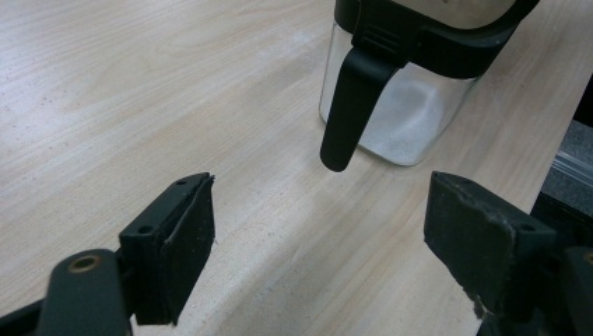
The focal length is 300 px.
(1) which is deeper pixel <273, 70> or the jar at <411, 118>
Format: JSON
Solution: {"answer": "pixel <273, 70>"}
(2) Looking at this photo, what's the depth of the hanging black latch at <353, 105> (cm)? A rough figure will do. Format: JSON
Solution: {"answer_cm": 12}
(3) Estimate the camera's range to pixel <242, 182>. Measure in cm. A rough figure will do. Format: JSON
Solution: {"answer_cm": 16}
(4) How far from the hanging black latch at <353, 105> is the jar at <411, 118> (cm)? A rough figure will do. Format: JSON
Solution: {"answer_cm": 4}
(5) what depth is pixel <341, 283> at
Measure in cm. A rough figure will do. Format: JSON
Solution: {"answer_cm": 14}
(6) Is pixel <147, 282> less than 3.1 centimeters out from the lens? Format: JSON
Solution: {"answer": false}
